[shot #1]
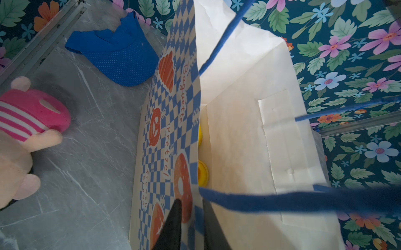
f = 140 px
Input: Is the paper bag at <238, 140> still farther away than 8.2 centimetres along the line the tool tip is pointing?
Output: yes
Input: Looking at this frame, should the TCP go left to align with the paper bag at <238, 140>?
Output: no
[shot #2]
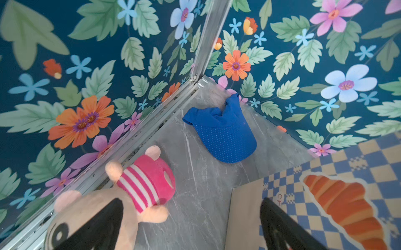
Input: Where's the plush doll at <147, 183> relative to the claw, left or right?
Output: left
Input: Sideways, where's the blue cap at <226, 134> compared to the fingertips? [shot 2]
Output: right: 8.5 centimetres
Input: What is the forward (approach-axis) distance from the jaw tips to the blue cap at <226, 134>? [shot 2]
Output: 24.5 centimetres
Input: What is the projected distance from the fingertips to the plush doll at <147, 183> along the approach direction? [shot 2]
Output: 9.5 centimetres
